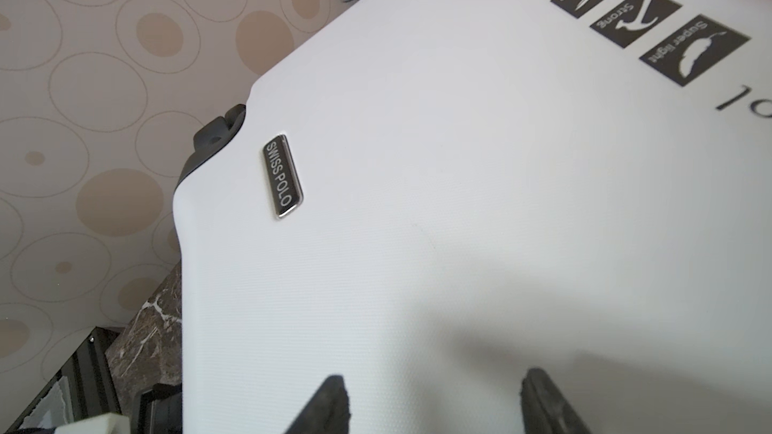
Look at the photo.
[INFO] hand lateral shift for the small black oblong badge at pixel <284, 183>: left: 8.1 cm
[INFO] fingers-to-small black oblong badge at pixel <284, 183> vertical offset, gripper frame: up: 0.4 cm
